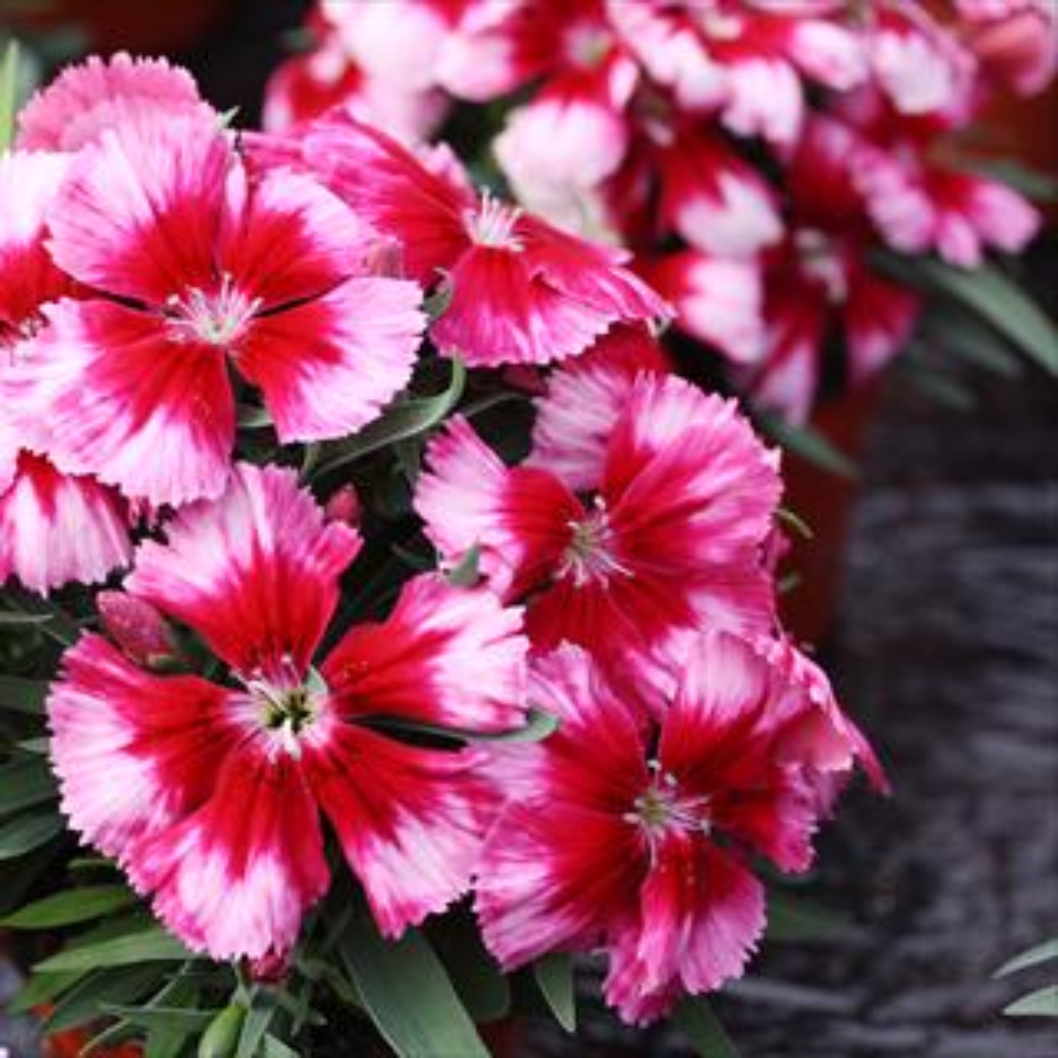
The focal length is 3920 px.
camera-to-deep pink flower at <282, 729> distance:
0.332 m
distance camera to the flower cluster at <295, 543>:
0.334 m
